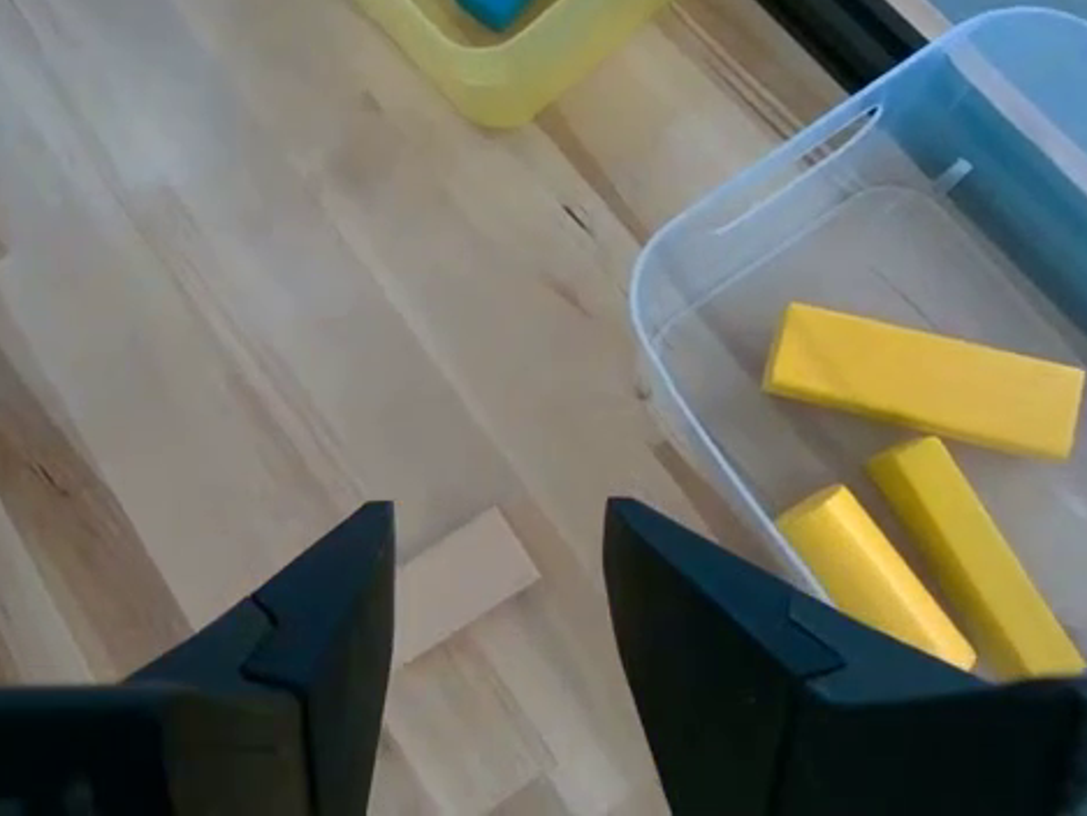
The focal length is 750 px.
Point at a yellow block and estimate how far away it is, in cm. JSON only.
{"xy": [990, 397], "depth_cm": 23.5}
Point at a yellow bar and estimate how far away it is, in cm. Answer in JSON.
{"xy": [872, 585], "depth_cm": 22.4}
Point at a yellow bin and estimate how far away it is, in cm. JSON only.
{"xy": [501, 73], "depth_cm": 25.4}
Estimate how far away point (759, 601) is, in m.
0.072
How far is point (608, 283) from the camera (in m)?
0.285
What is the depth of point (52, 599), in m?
0.298
